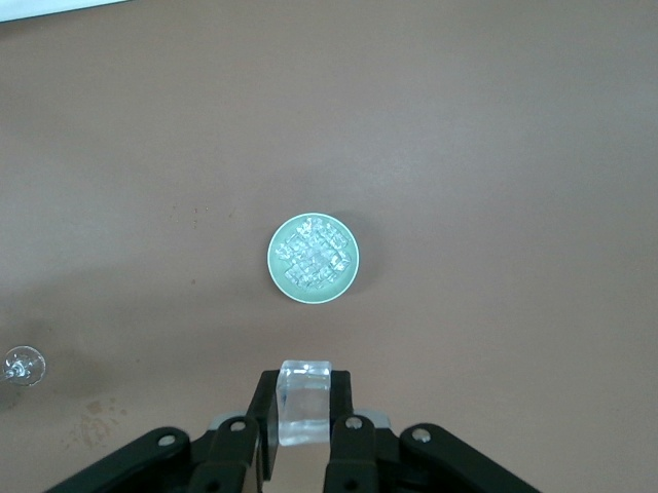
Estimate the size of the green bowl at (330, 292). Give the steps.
True size: about 13.5 cm
Edges: (267, 258), (358, 258)
Apparent size = 358 - 267 = 91 px
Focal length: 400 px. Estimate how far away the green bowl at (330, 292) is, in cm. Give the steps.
Depth = focal length * true size / apparent size = 400 * 13.5 / 91 = 59.3 cm
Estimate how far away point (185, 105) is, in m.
0.616
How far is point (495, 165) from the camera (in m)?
0.617
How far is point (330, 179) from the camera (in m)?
0.623
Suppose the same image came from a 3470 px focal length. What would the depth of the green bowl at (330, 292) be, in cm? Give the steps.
Depth = focal length * true size / apparent size = 3470 * 13.5 / 91 = 514.8 cm
